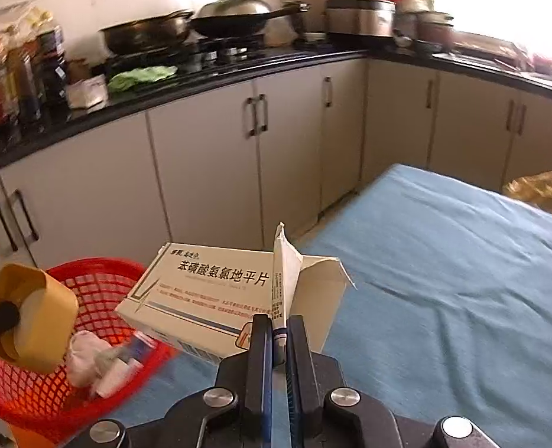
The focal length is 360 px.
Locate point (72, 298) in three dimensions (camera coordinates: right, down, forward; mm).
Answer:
(-123, 45, 192)

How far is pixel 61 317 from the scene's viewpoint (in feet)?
0.59

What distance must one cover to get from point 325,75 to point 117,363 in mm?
1318

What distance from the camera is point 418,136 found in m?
1.54

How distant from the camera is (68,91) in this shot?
0.72 metres

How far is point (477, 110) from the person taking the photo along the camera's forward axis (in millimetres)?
1303

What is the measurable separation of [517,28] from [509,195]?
51.70 inches

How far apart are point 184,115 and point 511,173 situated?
130.3cm

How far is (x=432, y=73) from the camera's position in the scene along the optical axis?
136.6 cm

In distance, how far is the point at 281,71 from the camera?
3.736 ft

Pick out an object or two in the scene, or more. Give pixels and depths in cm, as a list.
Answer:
- white box (213, 295): 15.8 cm
- table (515, 324): 26.6 cm
- basket (42, 396): 30.0 cm

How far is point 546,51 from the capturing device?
1.34 m

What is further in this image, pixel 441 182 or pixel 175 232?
pixel 175 232

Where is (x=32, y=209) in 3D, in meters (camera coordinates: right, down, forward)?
(-0.531, -0.035, 0.664)

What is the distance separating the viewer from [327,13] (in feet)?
5.04

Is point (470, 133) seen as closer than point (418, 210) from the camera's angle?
No

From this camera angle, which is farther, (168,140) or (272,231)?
(272,231)

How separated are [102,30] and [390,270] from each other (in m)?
1.07
